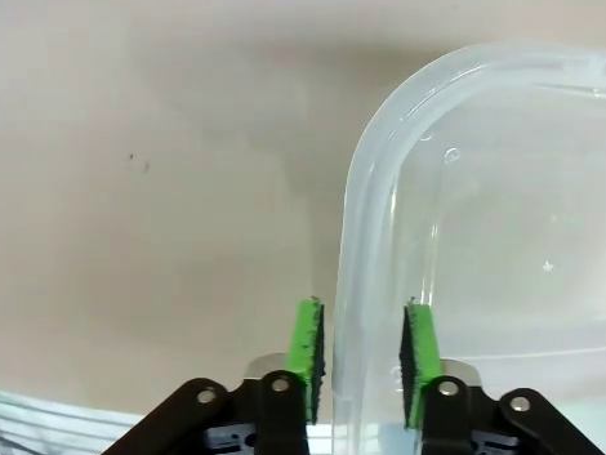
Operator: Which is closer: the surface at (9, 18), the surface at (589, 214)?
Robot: The surface at (9, 18).
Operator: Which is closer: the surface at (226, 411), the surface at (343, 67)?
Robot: The surface at (226, 411).
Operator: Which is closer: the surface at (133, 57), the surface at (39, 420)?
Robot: The surface at (133, 57).
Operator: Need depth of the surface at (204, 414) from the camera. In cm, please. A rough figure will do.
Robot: Roughly 10 centimetres.
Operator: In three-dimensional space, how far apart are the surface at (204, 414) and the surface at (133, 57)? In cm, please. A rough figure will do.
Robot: Roughly 14 centimetres.
